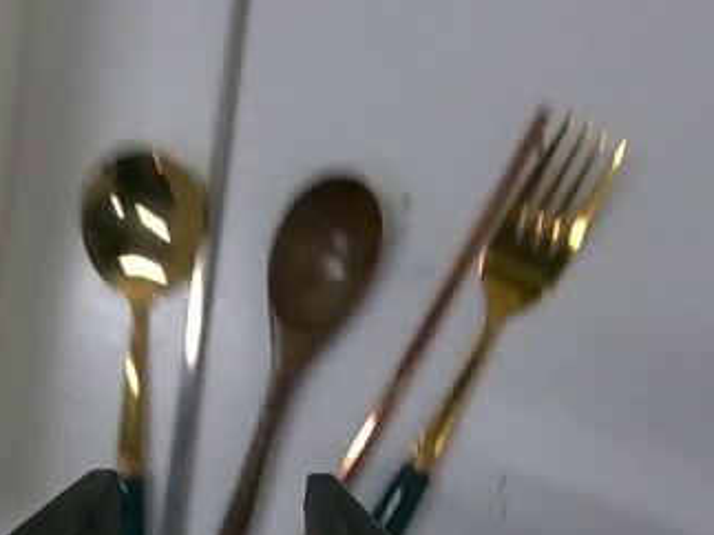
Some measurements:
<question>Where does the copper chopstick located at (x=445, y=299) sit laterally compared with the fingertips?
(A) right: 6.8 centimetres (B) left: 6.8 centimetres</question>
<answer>A</answer>
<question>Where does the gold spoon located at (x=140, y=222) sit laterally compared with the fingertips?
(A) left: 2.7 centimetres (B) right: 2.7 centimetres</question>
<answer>A</answer>
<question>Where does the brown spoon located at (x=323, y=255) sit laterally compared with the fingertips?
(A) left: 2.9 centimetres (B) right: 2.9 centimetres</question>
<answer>B</answer>
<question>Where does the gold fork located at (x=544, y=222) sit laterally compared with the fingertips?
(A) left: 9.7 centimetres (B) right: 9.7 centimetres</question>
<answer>B</answer>
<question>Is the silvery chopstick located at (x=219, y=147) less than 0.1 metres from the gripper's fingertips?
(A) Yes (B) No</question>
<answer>B</answer>
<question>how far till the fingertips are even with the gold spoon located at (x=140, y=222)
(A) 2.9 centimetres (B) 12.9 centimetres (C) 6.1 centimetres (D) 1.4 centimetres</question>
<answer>B</answer>
